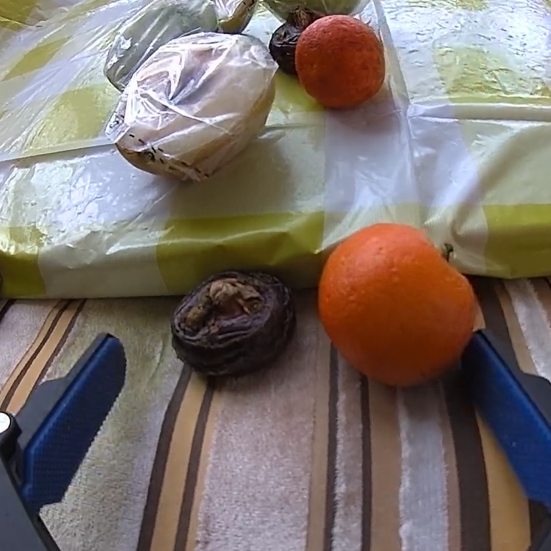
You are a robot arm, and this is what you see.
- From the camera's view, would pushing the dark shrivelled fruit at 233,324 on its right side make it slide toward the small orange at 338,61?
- no
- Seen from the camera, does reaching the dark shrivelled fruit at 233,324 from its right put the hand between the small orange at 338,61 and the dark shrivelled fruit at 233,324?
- yes
